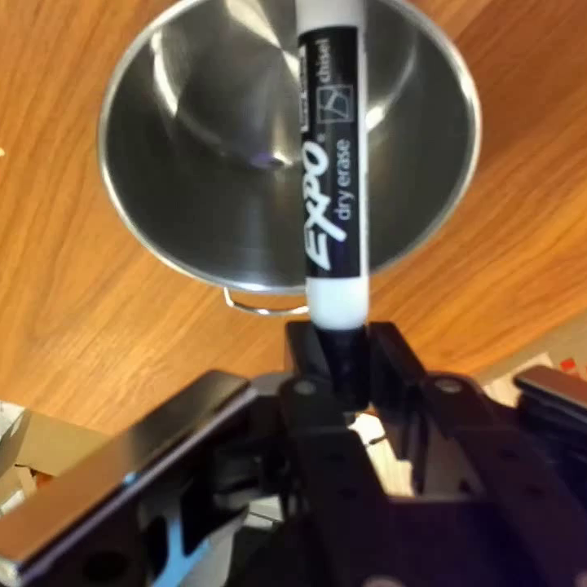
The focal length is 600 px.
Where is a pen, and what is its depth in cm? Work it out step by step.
Location: (334, 164)
Opposite edges: (305, 207), (367, 206)
Span in pixels = √((367 - 305)² + (207 - 206)²) = 62 px
Real span ≈ 1.5 cm
Depth = focal length · real span / span in pixels = 600 · 1.5 / 62 = 14.5 cm
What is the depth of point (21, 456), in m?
1.494
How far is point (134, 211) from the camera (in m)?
0.173
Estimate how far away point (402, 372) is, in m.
0.140
